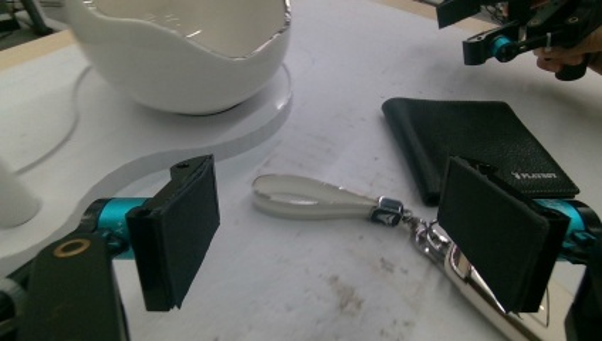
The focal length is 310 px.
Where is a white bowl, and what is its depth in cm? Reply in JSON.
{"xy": [189, 53], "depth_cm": 15.8}
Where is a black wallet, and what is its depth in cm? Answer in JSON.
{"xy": [470, 130], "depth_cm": 23.4}
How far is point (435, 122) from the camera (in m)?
0.236
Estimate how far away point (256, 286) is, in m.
0.159
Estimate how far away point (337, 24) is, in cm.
39.1
